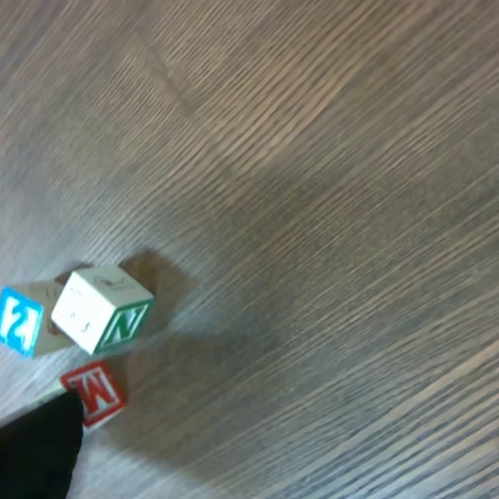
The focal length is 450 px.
Turn the image a quarter turn anticlockwise: which of the red-edged cube at (89, 380) or the animal cube at (104, 304) is then nearer the right-hand edge?
The red-edged cube

Is the animal cube at (104, 304) inside a full-height crop that spans from the image's left edge to the gripper?
Yes

Would the animal cube at (104, 304) mostly fit inside a crop of the image's right half?
No

Starting a slow upward pan at the bottom of the picture, which would a viewer see before the other: the animal cube at (104, 304) or the red-edged cube at (89, 380)?
The red-edged cube

